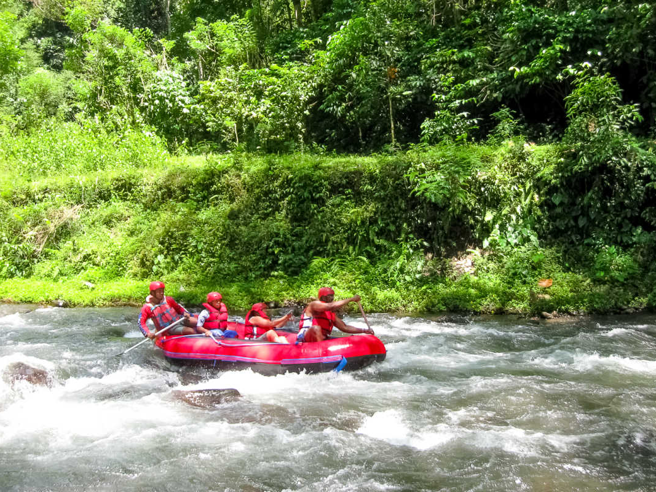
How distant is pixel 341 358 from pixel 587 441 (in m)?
2.99

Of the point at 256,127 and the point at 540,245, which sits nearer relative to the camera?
the point at 540,245

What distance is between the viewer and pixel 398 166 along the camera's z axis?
11.7 m

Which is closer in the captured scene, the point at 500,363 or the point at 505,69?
the point at 500,363

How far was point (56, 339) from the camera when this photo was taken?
908 centimetres

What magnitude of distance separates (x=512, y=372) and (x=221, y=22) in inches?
630

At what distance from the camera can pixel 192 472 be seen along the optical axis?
4682 millimetres

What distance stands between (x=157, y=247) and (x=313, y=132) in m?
5.95

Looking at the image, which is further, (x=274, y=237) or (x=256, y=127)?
(x=256, y=127)

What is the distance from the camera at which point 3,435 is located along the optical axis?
18.3 ft

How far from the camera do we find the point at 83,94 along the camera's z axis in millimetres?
18621

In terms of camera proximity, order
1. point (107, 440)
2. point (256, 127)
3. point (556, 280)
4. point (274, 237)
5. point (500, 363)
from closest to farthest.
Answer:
point (107, 440), point (500, 363), point (556, 280), point (274, 237), point (256, 127)

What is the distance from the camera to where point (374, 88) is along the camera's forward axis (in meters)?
14.4

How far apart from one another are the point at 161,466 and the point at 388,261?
7201mm

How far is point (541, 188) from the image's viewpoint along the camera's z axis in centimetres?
1086

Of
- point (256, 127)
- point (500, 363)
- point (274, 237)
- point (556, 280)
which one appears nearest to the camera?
point (500, 363)

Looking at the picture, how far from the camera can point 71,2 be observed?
2371 centimetres

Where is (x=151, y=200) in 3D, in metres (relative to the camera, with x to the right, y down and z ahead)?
(-4.53, -1.18, 14.33)

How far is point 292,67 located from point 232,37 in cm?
359

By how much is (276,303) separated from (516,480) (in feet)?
23.2

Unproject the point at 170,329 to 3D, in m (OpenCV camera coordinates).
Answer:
(-2.33, 1.23, 8.24)

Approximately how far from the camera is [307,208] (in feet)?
41.1

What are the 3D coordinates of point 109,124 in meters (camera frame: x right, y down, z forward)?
(-6.78, -3.76, 17.32)
